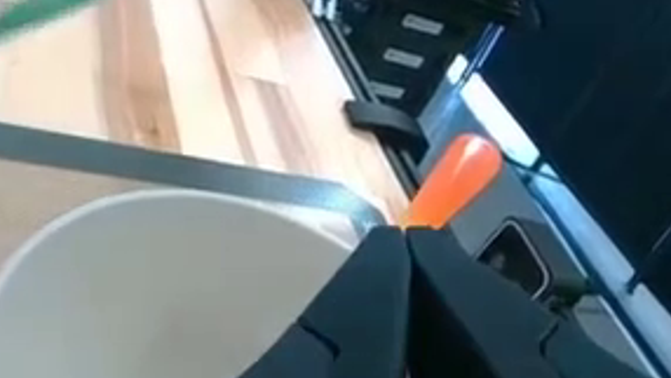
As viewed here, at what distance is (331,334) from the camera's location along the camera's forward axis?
7.3 cm

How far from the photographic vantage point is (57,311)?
233 mm

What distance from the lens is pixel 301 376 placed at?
0.065 meters

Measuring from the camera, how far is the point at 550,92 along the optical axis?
2626 mm

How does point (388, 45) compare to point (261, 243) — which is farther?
point (388, 45)

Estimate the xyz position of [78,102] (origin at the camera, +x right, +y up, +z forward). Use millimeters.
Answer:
(-134, 46, 395)

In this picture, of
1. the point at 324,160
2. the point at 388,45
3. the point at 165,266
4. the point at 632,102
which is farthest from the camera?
the point at 632,102

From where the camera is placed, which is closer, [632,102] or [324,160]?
[324,160]

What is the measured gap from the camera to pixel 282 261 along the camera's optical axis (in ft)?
0.886

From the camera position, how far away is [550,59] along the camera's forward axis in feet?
8.655

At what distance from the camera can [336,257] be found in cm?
27.0

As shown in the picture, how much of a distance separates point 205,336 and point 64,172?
126 millimetres

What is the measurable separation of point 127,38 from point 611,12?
2.230 meters

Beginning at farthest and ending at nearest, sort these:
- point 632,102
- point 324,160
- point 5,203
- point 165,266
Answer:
1. point 632,102
2. point 324,160
3. point 5,203
4. point 165,266

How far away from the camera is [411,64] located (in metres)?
0.820

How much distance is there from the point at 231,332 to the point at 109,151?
0.143m

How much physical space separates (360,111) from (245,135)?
0.104 m

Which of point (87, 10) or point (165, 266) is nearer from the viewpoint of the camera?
point (165, 266)

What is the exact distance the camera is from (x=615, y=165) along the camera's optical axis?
2.361 metres

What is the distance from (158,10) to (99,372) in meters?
0.311

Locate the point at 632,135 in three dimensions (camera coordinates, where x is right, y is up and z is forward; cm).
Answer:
(90.7, 16.7, 231.0)

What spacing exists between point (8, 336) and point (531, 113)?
8.646 ft

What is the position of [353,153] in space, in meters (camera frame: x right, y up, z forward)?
(0.011, 0.023, 0.484)
